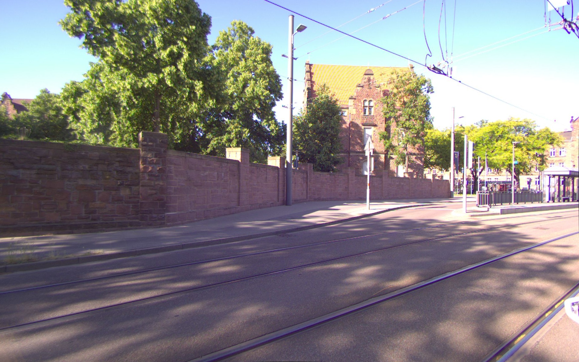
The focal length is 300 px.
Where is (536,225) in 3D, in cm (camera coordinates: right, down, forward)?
(949, 156, 1150)

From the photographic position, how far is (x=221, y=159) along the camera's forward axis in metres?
11.8

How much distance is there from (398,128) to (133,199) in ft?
120

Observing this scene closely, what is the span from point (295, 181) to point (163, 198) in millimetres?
11040

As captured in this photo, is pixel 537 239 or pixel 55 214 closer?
pixel 55 214

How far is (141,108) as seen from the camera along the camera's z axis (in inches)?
693

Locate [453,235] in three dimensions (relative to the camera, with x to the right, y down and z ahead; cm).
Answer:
(489, 151, 898)

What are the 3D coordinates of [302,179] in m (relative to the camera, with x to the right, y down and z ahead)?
(0.73, -0.22, 20.60)

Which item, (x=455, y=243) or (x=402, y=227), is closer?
(x=455, y=243)

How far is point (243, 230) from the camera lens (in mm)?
8607

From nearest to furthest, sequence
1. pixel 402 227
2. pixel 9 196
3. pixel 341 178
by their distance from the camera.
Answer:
pixel 9 196 → pixel 402 227 → pixel 341 178

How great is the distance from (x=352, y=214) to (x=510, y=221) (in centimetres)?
641

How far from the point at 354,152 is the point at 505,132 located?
2644 centimetres

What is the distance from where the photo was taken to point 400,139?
37.9 meters

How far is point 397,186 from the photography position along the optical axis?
29.4 meters

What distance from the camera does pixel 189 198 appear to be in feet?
33.4

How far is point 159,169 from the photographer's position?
9.02 m

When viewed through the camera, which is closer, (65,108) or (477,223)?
(477,223)

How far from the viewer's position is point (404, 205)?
799 inches

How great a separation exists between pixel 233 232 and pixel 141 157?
11.4ft

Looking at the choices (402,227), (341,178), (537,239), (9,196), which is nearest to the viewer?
(9,196)

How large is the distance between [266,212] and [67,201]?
6.81 m

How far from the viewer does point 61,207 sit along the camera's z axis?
781 cm
